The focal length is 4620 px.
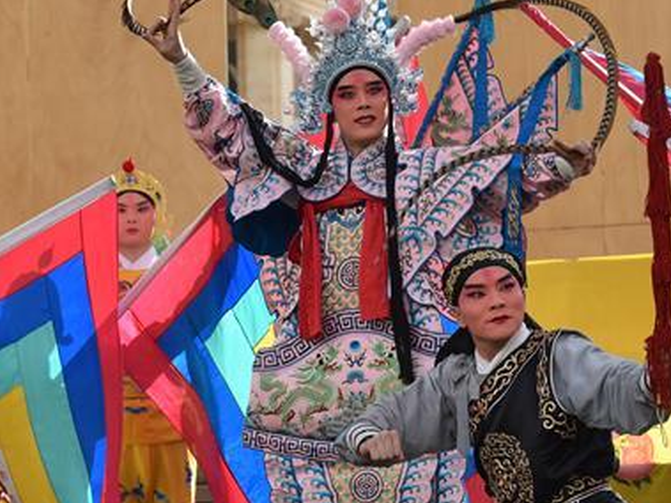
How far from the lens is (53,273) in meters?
15.0

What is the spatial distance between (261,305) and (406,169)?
7.90ft

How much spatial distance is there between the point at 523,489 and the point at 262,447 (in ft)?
6.33

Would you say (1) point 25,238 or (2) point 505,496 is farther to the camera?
(1) point 25,238

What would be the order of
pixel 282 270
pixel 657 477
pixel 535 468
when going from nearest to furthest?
pixel 535 468, pixel 282 270, pixel 657 477

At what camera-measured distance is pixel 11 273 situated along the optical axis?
15.0m

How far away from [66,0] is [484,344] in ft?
43.1

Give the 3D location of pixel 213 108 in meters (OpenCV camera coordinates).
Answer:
(-0.35, -0.41, 13.17)

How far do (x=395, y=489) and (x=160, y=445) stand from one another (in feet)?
11.7

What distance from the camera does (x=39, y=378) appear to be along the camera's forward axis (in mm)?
14896

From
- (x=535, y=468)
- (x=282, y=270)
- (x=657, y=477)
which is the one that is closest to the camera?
(x=535, y=468)

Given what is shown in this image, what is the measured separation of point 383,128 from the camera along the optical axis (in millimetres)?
13301

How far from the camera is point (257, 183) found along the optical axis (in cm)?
1324

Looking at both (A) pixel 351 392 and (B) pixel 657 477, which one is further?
(B) pixel 657 477

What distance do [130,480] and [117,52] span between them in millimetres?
8161

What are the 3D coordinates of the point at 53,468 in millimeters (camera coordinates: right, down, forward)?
(-902, 695, 14811)

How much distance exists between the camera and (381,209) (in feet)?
43.0

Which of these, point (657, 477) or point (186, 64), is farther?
point (657, 477)

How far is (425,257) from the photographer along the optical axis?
1293cm

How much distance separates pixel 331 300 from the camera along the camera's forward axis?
1310 centimetres

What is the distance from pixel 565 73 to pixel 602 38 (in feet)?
38.7

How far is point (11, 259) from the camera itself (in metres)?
15.0

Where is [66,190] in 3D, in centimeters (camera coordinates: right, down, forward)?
(-142, -32, 2434)
